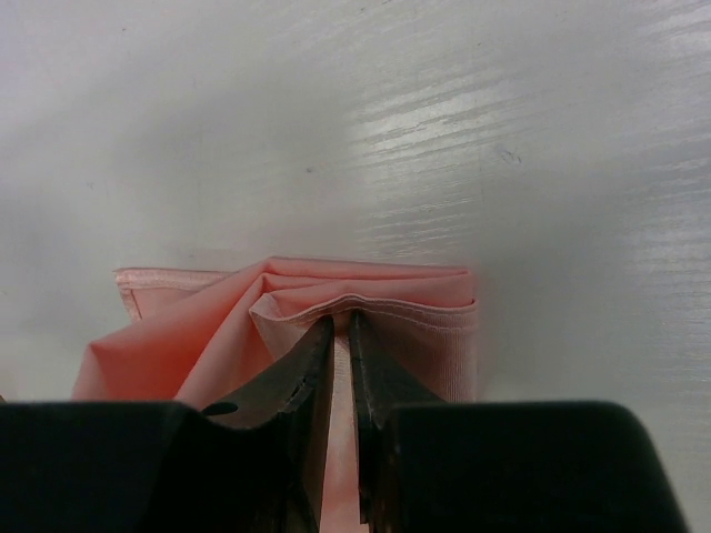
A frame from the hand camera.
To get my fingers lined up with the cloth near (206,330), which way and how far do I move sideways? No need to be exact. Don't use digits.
fifty-five millimetres left

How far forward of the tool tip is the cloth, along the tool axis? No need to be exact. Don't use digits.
thirteen millimetres

